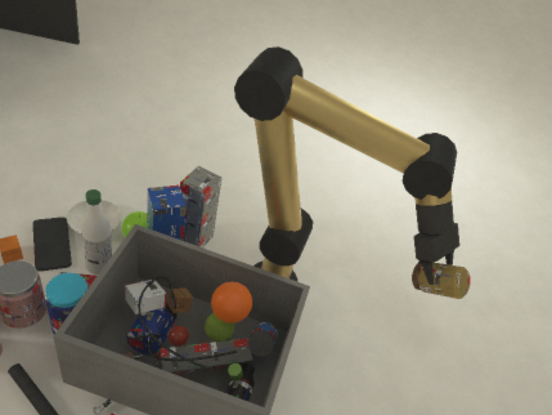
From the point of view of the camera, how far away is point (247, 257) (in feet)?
4.38

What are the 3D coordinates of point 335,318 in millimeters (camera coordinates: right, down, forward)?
(145, 272, 1248)

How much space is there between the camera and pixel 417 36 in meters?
2.53

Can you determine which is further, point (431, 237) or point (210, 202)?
point (210, 202)

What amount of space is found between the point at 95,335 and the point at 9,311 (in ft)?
0.56

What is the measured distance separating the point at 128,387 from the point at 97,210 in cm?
36.8

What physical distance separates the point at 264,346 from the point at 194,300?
0.757ft

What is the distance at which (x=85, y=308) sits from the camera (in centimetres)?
97.3

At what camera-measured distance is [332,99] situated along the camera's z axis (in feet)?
3.04

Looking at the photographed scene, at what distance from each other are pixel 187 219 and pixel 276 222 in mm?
271

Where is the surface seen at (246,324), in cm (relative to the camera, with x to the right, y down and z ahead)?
(-6.8, 27.0, 118.9)

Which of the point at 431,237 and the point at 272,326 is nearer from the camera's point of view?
the point at 431,237

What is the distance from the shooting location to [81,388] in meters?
1.01

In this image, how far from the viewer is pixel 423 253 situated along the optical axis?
102.0cm

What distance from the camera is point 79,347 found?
0.90 metres

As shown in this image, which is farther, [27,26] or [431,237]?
[27,26]

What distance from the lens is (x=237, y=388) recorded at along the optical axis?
40.27 inches
